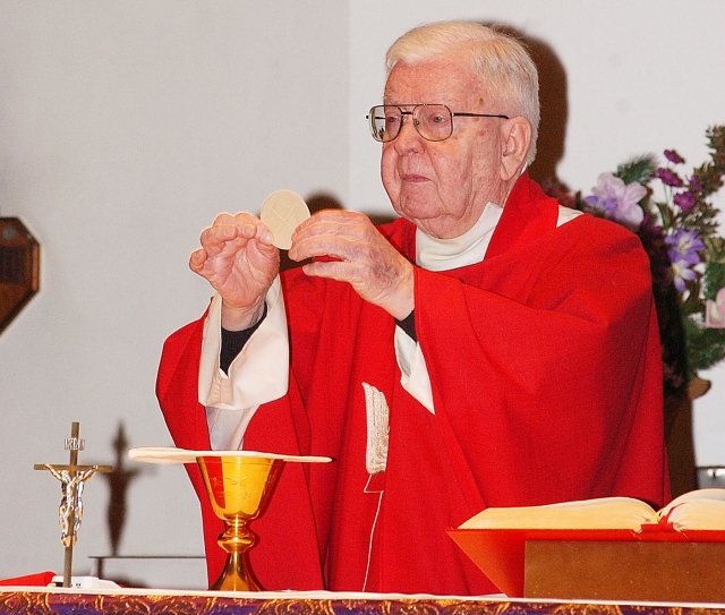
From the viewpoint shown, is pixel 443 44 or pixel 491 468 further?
pixel 443 44

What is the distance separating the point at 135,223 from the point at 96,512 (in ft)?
4.51

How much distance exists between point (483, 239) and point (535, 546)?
10.7 feet

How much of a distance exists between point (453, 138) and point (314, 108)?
4.36 metres

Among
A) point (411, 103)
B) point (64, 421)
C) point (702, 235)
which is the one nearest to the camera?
point (411, 103)

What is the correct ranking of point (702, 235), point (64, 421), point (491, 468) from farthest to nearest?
1. point (64, 421)
2. point (702, 235)
3. point (491, 468)

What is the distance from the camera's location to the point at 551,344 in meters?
5.25

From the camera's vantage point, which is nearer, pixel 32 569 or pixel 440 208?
pixel 440 208

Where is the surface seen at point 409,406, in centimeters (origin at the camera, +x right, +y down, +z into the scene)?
(12, 26, 595)

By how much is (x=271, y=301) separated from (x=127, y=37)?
16.7 ft

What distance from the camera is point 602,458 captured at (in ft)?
18.2

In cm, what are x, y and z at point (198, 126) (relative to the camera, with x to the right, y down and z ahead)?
(-77, -85, 1073)

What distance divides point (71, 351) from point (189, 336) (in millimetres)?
4590

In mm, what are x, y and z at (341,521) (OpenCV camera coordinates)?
(-57, 585, 6234)

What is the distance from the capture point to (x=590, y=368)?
538 cm

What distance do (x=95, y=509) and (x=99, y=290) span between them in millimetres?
1071

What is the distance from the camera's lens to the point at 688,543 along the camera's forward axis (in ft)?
11.1

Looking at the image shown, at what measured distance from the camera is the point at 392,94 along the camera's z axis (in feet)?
21.0

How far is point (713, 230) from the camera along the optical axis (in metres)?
8.89

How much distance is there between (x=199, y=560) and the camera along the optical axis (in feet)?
31.8

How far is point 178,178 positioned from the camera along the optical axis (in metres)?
10.7

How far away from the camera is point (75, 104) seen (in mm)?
10969

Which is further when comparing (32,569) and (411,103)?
(32,569)
